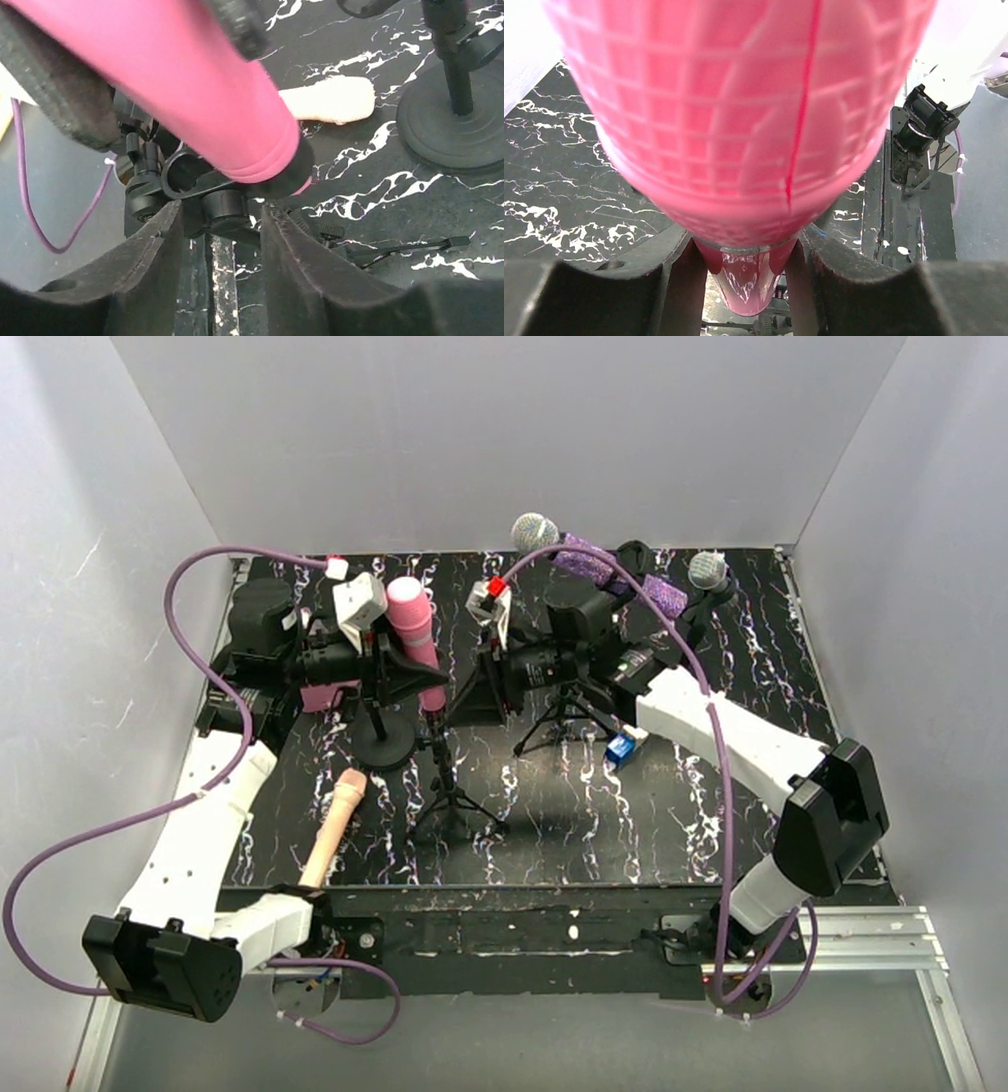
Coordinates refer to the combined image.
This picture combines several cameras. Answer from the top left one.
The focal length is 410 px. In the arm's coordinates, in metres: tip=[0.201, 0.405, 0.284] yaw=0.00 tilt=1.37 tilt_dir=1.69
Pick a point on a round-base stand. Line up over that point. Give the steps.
Round-base stand: at (457, 128)
Where the gripper would land: (221, 212)
Offset right in the picture ≈ 0.100 m
Offset up in the picture ≈ 0.135 m
Picture right, in the arm's axes = (cos(yaw), sin(yaw)) = (cos(0.00), sin(0.00)) = (1.000, 0.000)
Picture up, in the arm's axes = (-sin(yaw), cos(yaw)) = (0.000, 1.000)
Move = offset right * picture right + offset up * picture up = 0.100 * (1.000, 0.000) + 0.135 * (0.000, 1.000) = (0.100, 0.135) m
Target = tip + move = (0.201, 0.405) + (0.100, 0.135) = (0.301, 0.540) m
Distance to move = sqrt(0.100^2 + 0.135^2) = 0.168 m
Lined up before the move (within 0.02 m)? 0.168 >= 0.02, so no
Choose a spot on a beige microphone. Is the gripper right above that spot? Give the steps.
Beige microphone: at (328, 99)
Where the gripper would land: (221, 212)
Offset right in the picture ≈ -0.004 m
Offset up in the picture ≈ 0.188 m
Picture right, in the arm's axes = (cos(yaw), sin(yaw)) = (cos(0.00), sin(0.00)) = (1.000, 0.000)
Picture up, in the arm's axes = (-sin(yaw), cos(yaw)) = (0.000, 1.000)
Move = offset right * picture right + offset up * picture up = -0.004 * (1.000, 0.000) + 0.188 * (0.000, 1.000) = (-0.004, 0.188) m
Target = tip + move = (0.201, 0.405) + (-0.004, 0.188) = (0.197, 0.593) m
Distance to move = sqrt((-0.004)^2 + 0.188^2) = 0.188 m
Lined up (within 0.02 m)? 0.188 >= 0.02, so no
